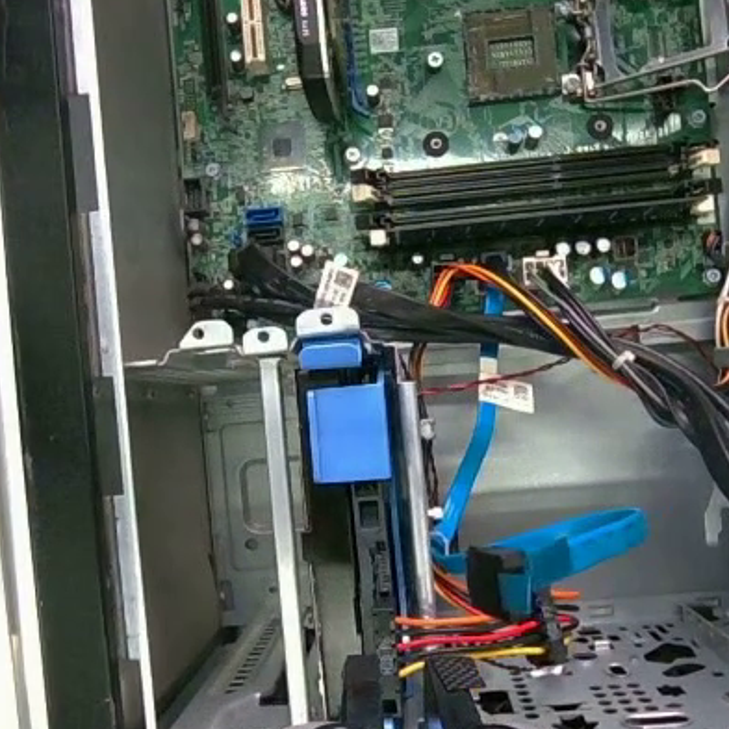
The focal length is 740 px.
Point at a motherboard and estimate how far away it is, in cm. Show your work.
Location: (396, 115)
Edges: (179, 127), (713, 127)
Size in the image = 713 − 179 = 534 px
Real size ≈ 24.7 cm
Depth = focal length × real size ÷ size in the image = 740 × 24.7 ÷ 534 = 34.2 cm
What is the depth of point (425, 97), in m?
0.34
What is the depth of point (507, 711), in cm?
26.6
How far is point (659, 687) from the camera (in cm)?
27.1
